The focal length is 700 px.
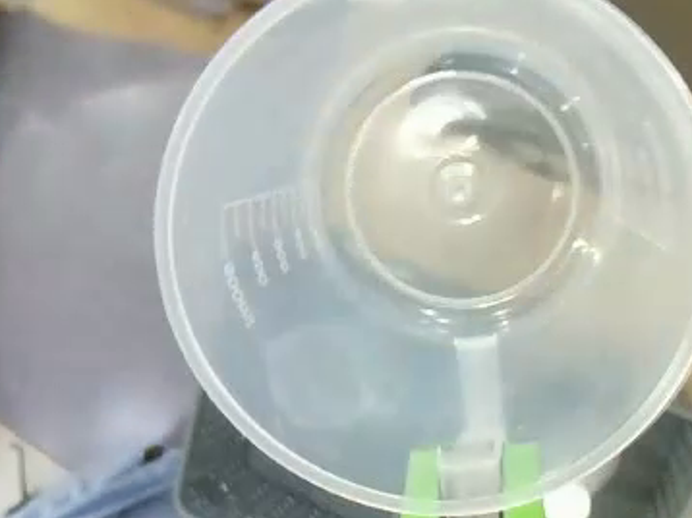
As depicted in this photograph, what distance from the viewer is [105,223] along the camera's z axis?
78.40 inches

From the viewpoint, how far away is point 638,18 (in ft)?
1.943

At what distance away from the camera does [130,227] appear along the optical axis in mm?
1952

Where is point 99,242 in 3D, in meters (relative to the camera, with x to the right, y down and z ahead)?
(-0.732, -0.054, 2.005)

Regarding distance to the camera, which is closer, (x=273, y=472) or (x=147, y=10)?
(x=147, y=10)

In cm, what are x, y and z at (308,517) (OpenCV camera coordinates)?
(-4.5, 28.1, 73.5)

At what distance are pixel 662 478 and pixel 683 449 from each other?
4.8cm

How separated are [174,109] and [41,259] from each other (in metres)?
0.689

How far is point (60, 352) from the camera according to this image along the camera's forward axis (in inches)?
82.96

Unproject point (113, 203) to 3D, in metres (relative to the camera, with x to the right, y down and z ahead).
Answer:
(-0.679, -0.164, 1.974)

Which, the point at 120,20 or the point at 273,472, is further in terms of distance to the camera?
the point at 273,472

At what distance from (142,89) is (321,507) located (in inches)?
58.50

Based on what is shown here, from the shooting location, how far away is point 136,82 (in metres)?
1.913

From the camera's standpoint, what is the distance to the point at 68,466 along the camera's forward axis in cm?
214.2

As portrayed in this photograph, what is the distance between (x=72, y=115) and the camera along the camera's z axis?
201.6 cm

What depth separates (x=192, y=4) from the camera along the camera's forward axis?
74.0 centimetres

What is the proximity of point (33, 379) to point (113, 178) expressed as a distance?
754 mm

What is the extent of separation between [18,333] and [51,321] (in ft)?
0.591

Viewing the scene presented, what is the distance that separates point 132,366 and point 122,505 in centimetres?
53.0

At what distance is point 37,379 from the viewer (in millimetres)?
2165
